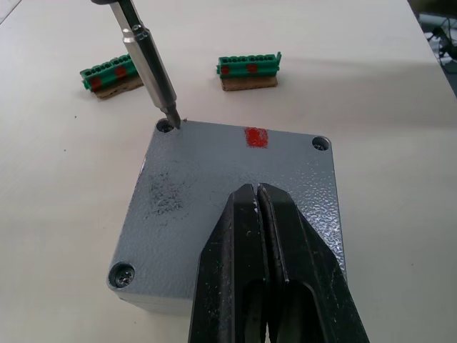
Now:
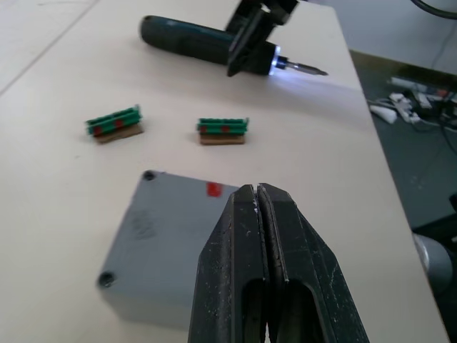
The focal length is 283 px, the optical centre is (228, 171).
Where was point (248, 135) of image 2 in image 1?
[281, 75]
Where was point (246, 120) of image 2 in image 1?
[278, 56]
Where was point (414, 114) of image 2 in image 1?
[445, 54]
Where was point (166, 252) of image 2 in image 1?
[202, 229]
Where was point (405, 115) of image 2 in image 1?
[436, 56]
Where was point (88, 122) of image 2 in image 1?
[83, 73]
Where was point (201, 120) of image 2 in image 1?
[222, 59]
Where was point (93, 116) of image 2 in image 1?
[89, 67]
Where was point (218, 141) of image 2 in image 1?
[244, 86]
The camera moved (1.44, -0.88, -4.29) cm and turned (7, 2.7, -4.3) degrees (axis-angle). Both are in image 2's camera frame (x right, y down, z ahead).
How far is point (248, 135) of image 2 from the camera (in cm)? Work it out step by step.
In image 1: (281, 75)
Lens distortion: small
Corrected for the turn = (281, 75) rotated by (-7, -2.7, 4.3) degrees = (271, 116)
Parallax in x = 271 - 248 = 23 px
Pixels from centre = 271 - 228 = 43 px
Depth = (focal length × move right - pixels from centre × move ahead) / parallax = (283 × 1.44 - 43 × (-4.29)) / 23 = (407.52 - (-184.47)) / 23 = 591.99 / 23 = 25.7 cm
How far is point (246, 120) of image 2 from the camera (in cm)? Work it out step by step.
In image 1: (278, 56)
Lens distortion: small
Corrected for the turn = (278, 56) rotated by (-7, -2.7, 4.3) degrees = (269, 99)
Parallax in x = 269 - 246 = 23 px
Pixels from centre = 269 - 228 = 41 px
Depth = (focal length × move right - pixels from centre × move ahead) / parallax = (283 × 1.44 - 41 × (-4.29)) / 23 = (407.52 - (-175.89)) / 23 = 583.41 / 23 = 25.4 cm
